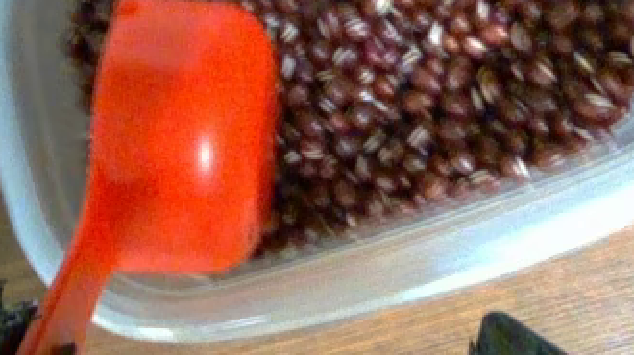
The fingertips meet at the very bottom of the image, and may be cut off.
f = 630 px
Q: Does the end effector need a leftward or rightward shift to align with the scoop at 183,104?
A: left
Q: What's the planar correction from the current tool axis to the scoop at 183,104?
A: 2 cm left and 2 cm up
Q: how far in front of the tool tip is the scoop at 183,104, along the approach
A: 4 cm
